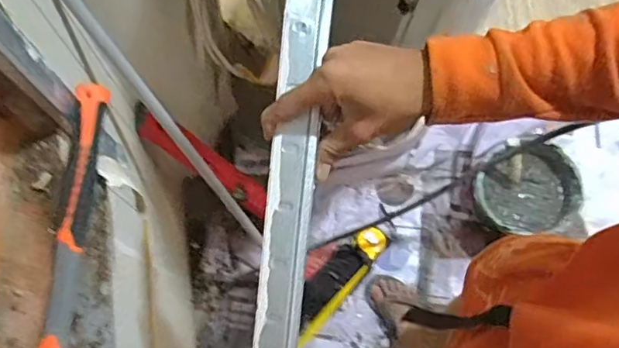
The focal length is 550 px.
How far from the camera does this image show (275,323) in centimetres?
48.1

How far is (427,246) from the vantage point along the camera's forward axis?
4.687ft

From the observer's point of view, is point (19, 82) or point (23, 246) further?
point (23, 246)

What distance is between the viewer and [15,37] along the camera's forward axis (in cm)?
50.8

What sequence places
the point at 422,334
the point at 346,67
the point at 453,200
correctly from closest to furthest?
the point at 346,67
the point at 422,334
the point at 453,200

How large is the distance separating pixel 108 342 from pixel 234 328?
814mm

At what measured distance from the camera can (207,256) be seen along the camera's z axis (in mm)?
1375

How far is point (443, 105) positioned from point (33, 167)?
448 millimetres

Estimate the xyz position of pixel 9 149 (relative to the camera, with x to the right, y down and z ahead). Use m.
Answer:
(-0.331, -0.025, 0.601)

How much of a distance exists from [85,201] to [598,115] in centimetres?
50.1

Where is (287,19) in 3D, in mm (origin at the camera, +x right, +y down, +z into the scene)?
(-20, -130, 493)

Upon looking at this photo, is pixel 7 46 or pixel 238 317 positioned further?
pixel 238 317

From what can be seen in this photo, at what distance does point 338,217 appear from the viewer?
1.417 meters

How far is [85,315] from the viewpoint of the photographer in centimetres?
57.9

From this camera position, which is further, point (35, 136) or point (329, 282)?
point (329, 282)

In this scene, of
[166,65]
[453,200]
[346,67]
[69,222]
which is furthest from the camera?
[453,200]

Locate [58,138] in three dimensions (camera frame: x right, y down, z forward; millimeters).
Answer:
(-289, -39, 631)

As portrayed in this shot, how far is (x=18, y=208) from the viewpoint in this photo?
1.983 feet

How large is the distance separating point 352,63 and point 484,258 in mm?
284

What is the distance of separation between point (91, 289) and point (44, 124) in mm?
193

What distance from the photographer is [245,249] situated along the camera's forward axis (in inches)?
54.81

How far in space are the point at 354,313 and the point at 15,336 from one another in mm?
934

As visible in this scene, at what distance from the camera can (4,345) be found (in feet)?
1.816
